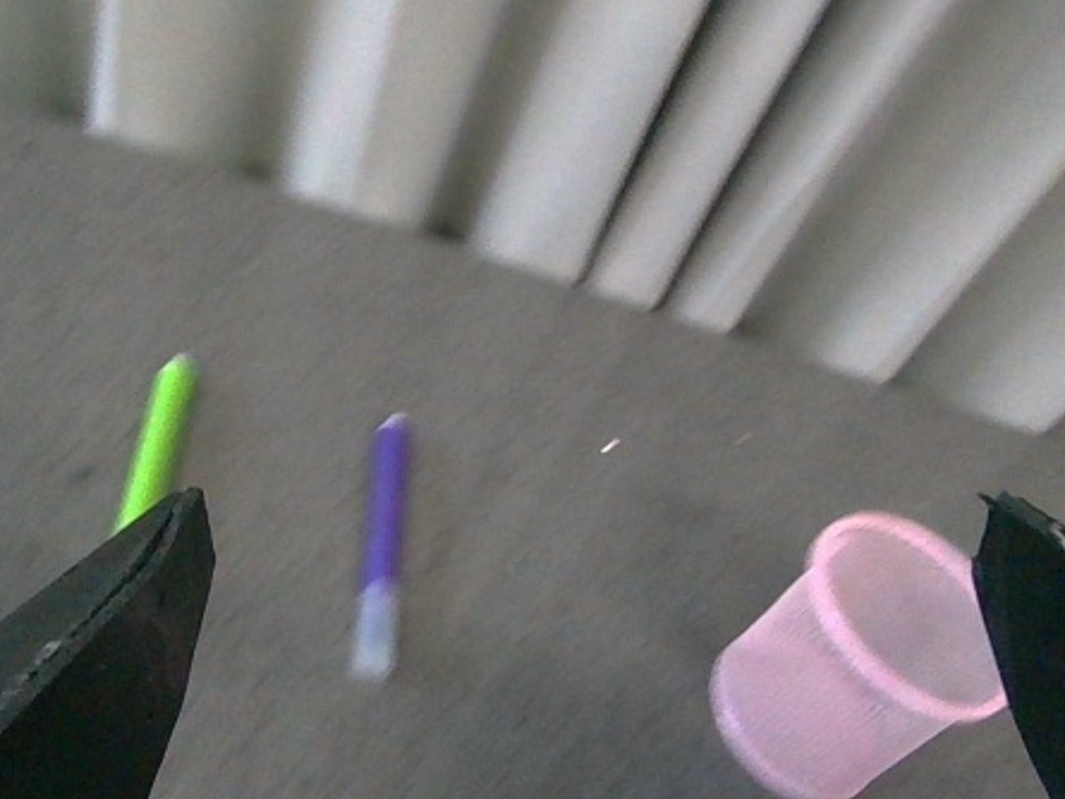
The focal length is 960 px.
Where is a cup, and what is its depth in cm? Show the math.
Pixel: (869, 659)
Edge pixels: (802, 574), (907, 751)
Apparent size = √((907 - 802)² + (751 - 574)²) = 206 px
Actual size ≈ 7.6 cm
Depth = focal length · actual size / apparent size = 960 · 7.6 / 206 = 35.4 cm
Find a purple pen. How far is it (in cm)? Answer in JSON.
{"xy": [374, 642], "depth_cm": 39.2}
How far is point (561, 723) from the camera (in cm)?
39.9
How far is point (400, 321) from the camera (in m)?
0.552
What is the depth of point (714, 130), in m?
0.559
